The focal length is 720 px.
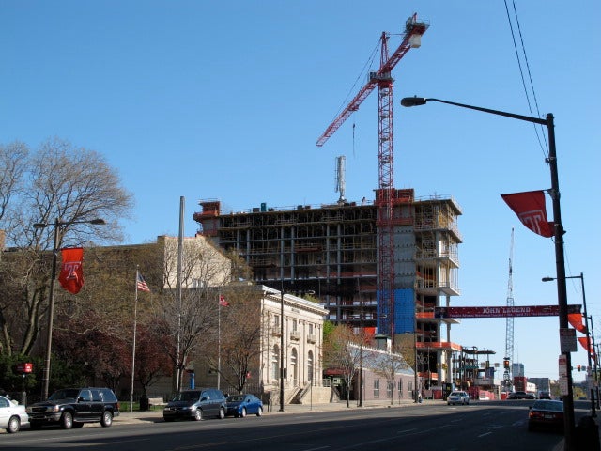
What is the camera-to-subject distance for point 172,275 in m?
66.1

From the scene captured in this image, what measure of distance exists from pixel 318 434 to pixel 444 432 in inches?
259

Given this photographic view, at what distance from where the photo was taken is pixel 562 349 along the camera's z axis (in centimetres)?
1748

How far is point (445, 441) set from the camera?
84.5 feet

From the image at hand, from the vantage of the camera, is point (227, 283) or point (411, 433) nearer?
point (411, 433)

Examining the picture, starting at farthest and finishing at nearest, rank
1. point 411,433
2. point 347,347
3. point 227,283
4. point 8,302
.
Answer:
point 347,347, point 227,283, point 8,302, point 411,433

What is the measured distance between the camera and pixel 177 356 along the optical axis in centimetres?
4788

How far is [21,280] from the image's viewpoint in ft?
151

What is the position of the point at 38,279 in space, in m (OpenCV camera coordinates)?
(-17.87, 3.68, 48.78)

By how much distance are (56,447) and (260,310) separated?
42.7 m

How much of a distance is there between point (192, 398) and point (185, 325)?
880cm

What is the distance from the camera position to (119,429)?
29.9 m

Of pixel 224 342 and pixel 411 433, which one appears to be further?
pixel 224 342

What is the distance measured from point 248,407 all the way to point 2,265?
18413 millimetres

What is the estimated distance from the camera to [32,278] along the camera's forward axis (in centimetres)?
4850

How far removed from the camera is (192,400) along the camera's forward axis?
3966 centimetres

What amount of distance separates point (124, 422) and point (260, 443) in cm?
1653

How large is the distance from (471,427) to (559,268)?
20.3 m

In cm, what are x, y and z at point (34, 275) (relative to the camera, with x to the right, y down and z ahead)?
(-1809, 341, 4869)

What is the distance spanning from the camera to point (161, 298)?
191 feet

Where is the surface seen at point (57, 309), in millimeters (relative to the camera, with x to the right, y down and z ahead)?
(-17208, 5958, 50781)

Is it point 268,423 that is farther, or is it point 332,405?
point 332,405

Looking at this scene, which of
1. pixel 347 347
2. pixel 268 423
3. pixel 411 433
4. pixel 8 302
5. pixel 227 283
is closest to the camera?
pixel 411 433
